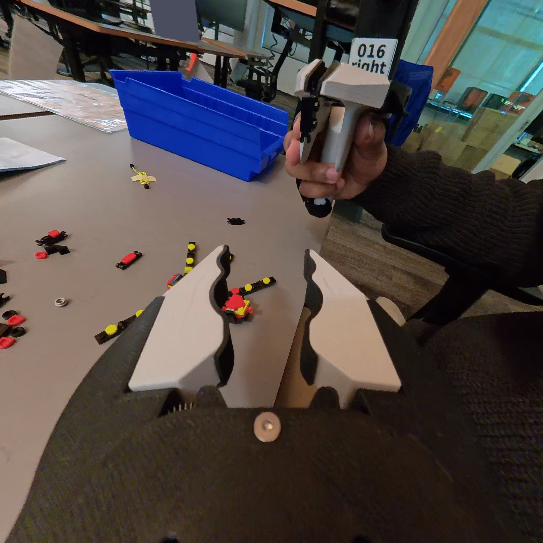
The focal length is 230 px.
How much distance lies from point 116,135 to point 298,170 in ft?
1.47

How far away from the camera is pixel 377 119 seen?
178 millimetres

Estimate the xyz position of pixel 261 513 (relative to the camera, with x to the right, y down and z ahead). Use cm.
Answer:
(-0.2, 4.1, 3.9)

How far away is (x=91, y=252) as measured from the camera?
0.25m

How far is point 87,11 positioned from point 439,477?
2824 mm

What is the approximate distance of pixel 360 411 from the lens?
6.4cm

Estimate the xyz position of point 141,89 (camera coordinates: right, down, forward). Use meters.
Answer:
(-0.222, -0.313, 0.391)

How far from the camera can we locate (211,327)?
7.9 cm

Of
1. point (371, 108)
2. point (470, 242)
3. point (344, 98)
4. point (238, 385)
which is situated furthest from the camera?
point (470, 242)

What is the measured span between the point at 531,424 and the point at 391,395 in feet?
0.50

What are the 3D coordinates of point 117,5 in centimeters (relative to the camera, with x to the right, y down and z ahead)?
(-146.8, -254.6, 217.3)

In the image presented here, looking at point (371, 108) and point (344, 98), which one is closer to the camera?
point (344, 98)

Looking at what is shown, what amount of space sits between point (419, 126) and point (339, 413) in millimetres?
5124

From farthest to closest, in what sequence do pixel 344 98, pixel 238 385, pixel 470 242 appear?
pixel 470 242 > pixel 238 385 > pixel 344 98

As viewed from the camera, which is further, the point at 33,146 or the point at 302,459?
the point at 33,146

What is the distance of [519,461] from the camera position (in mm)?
132

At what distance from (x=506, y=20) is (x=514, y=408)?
644.6cm

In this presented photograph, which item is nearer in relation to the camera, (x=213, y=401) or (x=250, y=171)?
(x=213, y=401)

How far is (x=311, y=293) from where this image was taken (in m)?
0.11

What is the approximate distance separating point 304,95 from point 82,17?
8.400 feet

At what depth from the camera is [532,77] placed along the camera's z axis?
370.5cm

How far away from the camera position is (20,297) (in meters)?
0.20

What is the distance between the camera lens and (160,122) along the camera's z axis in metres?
0.42
